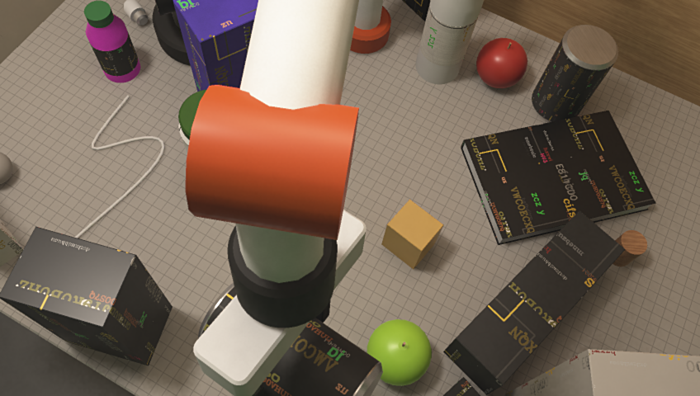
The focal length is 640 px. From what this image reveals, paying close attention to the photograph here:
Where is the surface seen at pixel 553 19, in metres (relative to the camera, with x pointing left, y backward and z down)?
(-0.297, -0.929, -0.261)

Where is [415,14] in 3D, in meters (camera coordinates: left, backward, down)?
(-0.093, -0.900, -0.260)

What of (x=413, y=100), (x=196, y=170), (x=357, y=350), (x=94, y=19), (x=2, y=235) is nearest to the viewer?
(x=196, y=170)

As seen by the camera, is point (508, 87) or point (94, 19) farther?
point (508, 87)

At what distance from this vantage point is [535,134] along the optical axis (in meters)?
0.801

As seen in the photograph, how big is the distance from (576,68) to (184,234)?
49.3cm

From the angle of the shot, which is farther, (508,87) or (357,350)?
(508,87)

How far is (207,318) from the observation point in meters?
0.442

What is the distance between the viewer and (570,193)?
767 millimetres

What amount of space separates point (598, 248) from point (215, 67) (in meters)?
0.458

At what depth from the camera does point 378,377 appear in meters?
0.446

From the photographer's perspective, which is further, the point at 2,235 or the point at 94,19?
the point at 94,19

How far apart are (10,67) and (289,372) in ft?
2.074

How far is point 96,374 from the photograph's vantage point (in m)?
1.331

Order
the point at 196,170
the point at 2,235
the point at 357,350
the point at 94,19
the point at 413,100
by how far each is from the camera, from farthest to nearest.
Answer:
the point at 413,100, the point at 94,19, the point at 2,235, the point at 357,350, the point at 196,170

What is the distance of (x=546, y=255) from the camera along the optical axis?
0.681 meters

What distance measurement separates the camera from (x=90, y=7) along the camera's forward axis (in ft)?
2.410

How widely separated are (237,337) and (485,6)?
78.4cm

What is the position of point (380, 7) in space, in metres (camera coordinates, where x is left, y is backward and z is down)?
(-0.038, -0.811, -0.244)

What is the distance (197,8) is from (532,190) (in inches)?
17.10

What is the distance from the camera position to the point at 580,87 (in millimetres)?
757

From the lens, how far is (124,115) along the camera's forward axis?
0.801 m

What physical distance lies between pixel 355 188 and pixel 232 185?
545 millimetres
